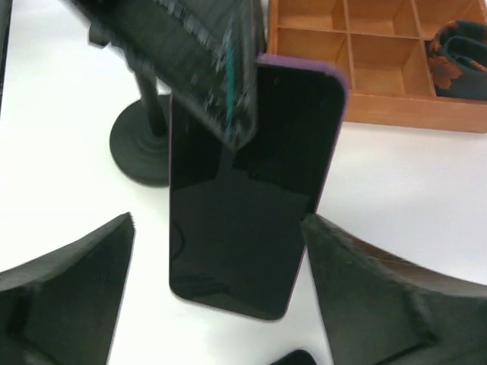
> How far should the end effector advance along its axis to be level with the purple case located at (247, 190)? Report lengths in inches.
0.5 in.
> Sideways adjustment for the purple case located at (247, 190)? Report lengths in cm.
Right: 1.3 cm.
